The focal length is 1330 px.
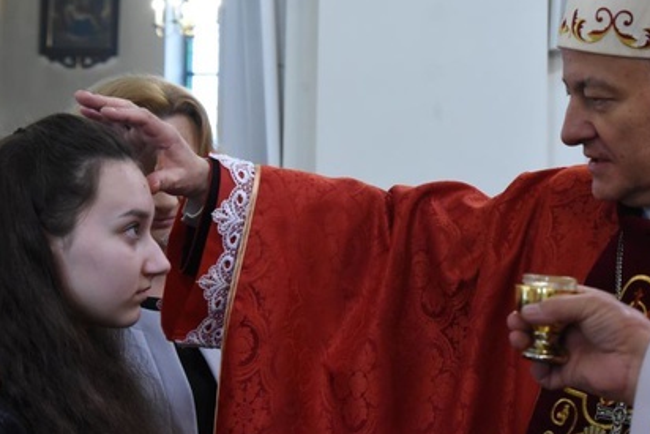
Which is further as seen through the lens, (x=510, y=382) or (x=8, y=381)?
(x=510, y=382)

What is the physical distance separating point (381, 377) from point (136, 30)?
11.1 meters

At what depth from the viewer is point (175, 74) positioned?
520 inches

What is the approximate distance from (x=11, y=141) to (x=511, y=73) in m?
2.71

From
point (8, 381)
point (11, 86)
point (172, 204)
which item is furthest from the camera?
point (11, 86)

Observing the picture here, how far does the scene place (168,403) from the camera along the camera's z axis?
8.68 feet

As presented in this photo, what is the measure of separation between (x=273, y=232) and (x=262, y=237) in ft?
0.09

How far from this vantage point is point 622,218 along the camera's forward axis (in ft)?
8.74

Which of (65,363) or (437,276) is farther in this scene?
(437,276)

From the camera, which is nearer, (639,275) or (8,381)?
(8,381)

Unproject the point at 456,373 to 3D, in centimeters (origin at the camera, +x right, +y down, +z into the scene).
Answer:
(27, 32, 276)

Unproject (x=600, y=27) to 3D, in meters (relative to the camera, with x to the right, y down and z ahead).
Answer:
(0.56, -0.38, 2.66)

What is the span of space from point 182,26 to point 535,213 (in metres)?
10.0

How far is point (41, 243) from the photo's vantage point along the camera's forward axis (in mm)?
2231

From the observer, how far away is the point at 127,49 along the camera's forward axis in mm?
13411

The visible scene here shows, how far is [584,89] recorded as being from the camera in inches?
103

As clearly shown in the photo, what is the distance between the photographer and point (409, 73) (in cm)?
472

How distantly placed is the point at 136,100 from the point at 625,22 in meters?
1.17

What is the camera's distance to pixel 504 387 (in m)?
2.72

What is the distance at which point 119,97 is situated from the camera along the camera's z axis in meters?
3.17

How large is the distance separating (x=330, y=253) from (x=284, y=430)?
39 cm

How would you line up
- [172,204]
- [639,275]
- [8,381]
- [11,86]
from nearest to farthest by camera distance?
[8,381] → [639,275] → [172,204] → [11,86]

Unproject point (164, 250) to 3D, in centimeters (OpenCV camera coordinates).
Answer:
(-37, 8, 311)
